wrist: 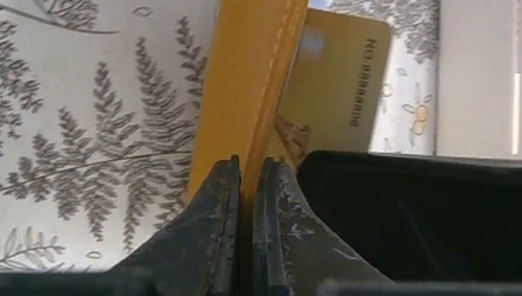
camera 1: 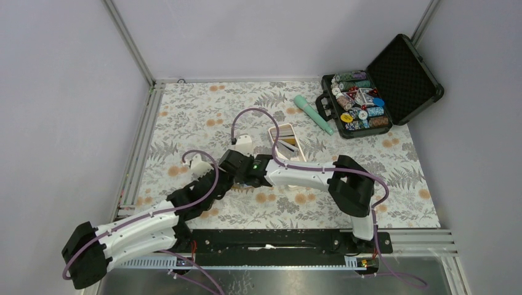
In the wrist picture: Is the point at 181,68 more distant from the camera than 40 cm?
no
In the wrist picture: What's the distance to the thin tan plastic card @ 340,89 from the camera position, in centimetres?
17.3 cm
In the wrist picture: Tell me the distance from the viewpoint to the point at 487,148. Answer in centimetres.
29.9 cm
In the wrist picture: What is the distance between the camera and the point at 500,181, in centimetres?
12.6 cm
